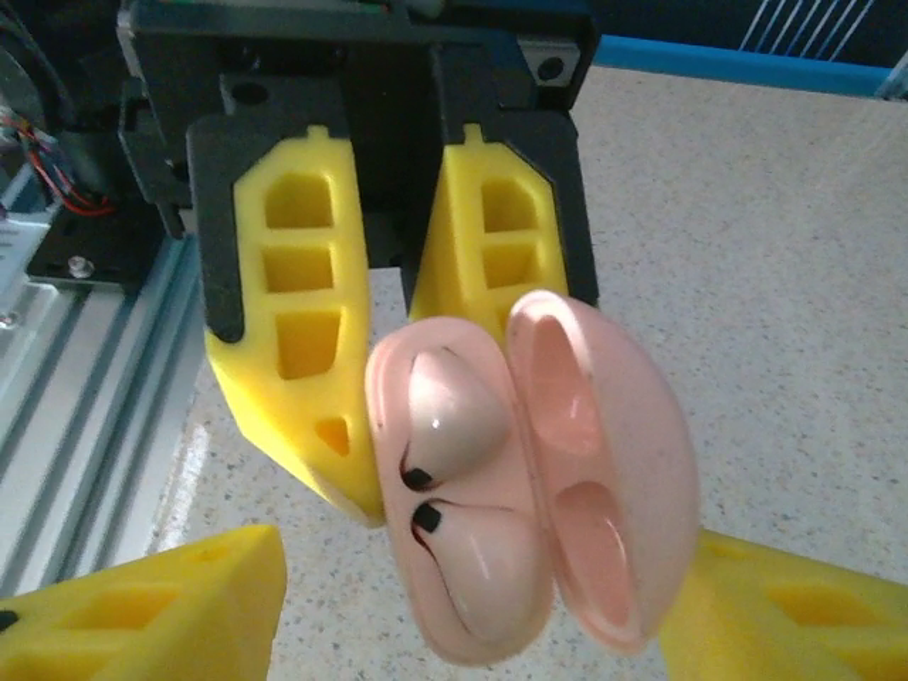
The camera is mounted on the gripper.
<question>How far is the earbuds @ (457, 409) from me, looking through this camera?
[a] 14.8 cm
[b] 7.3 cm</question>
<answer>b</answer>
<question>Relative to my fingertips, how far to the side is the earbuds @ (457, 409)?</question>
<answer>0.1 cm to the left</answer>
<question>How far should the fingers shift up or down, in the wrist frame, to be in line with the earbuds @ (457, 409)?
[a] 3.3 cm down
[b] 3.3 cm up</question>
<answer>b</answer>
